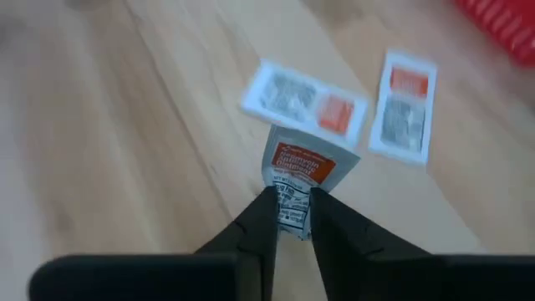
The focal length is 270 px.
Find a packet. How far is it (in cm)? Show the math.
Position in the image: (399, 136)
Opposite edges: (379, 102), (431, 112)
Apparent size = √((431 − 379)² + (112 − 102)²) = 53 px
True size ≈ 2.9 cm
Depth = focal length × true size / apparent size = 270 × 2.9 / 53 = 14.8 cm
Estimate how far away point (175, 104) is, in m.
0.14
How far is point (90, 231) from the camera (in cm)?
12.0
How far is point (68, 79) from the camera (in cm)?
14.4
